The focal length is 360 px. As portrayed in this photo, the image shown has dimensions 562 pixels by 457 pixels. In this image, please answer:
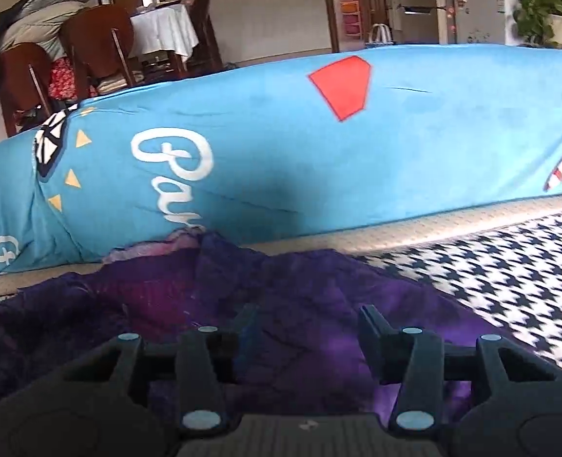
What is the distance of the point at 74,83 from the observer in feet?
4.460

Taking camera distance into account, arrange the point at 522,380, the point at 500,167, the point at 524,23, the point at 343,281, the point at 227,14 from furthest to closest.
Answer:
the point at 227,14, the point at 524,23, the point at 500,167, the point at 343,281, the point at 522,380

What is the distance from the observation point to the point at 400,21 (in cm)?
224.3

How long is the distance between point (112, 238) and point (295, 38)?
3733 millimetres

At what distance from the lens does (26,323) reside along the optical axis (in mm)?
259

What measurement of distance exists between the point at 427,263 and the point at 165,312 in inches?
8.73

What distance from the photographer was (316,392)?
0.199 meters

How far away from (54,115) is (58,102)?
1341 millimetres

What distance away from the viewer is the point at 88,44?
1.258 m

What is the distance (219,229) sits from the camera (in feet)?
1.172

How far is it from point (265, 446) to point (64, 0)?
1.754m

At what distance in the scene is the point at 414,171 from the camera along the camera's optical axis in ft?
1.076

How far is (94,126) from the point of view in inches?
13.30

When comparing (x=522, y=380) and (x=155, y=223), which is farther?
(x=155, y=223)

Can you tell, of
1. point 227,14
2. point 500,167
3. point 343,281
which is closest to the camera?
point 343,281

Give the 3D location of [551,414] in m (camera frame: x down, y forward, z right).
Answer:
(0.034, 0.045, 0.047)

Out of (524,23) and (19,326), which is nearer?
(19,326)

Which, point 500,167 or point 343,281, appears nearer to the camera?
point 343,281

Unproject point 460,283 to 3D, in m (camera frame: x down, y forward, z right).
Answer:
(0.045, 0.268, 0.145)

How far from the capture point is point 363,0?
12.278 feet

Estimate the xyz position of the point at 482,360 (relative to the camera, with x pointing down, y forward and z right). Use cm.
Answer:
(3.0, 6.9, 4.5)

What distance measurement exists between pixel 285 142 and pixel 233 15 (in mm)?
3728

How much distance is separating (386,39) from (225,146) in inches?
104.07
